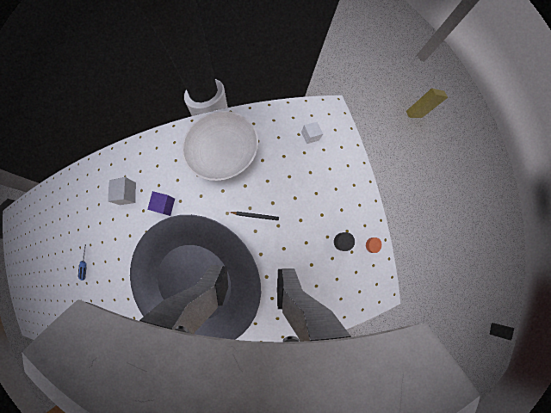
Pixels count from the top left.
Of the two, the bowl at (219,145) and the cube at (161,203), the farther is the bowl.
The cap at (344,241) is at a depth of 34.5 cm.
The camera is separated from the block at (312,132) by 36.4 cm.
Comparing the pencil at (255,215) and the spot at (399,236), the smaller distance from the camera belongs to the pencil at (255,215).
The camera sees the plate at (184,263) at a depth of 33.0 cm.
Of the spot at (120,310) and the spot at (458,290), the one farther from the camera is the spot at (458,290).
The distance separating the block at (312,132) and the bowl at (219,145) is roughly 17.7 cm.
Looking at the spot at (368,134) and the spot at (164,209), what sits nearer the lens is the spot at (164,209).
